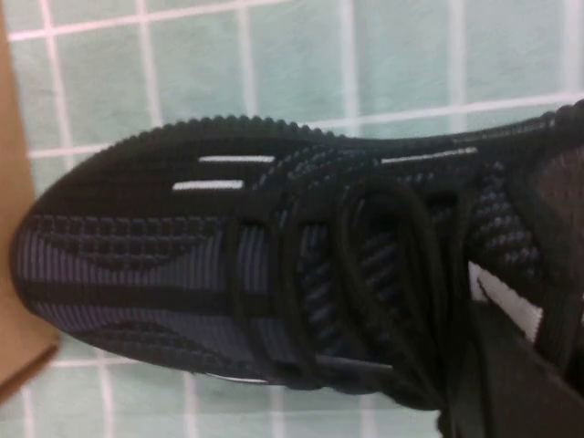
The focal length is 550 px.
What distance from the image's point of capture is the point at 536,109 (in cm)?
21.2

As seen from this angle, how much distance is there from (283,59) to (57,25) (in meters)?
0.094

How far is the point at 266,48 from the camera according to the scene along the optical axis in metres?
0.219

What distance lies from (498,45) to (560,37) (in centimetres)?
2.2

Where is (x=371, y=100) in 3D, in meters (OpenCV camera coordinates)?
(0.033, -0.050, 0.219)

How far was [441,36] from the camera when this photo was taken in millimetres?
210

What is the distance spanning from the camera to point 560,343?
0.088 m

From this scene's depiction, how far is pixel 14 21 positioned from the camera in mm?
230

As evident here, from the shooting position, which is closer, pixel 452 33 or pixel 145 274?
pixel 145 274

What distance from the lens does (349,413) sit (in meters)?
0.253

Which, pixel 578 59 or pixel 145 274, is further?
pixel 578 59

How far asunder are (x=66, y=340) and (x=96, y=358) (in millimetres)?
16

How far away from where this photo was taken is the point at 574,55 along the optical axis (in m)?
0.206

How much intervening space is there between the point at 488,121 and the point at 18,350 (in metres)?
0.208

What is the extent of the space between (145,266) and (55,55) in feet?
0.352

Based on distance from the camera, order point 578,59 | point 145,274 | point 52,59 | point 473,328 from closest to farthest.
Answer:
point 473,328
point 145,274
point 578,59
point 52,59

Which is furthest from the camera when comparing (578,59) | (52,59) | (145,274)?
(52,59)

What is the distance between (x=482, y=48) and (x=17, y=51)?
0.616 feet

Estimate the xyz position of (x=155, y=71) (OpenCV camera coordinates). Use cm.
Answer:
(-5.4, -6.3, 22.7)

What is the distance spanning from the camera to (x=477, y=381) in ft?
0.323

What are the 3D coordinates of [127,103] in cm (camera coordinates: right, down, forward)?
(-6.7, -5.1, 23.1)

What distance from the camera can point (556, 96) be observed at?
21.0 cm

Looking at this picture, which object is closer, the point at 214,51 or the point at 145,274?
the point at 145,274
